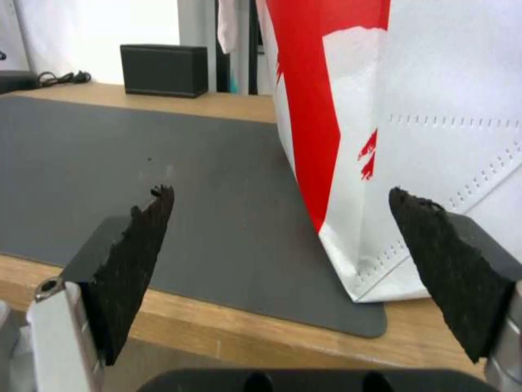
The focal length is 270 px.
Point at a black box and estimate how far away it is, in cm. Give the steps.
Location: (156, 69)
Edge pixels: (123, 68), (207, 72)
Span in the image = sqrt((207 - 123)^2 + (72 - 68)^2) = 84 px
Actual span ≈ 22.6 cm
Distance from the camera = focal length * actual span / span in the image = 270 * 22.6 / 84 = 72.6 cm
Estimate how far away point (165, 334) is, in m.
0.198
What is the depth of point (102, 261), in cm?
8.2
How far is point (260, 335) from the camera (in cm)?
18.3
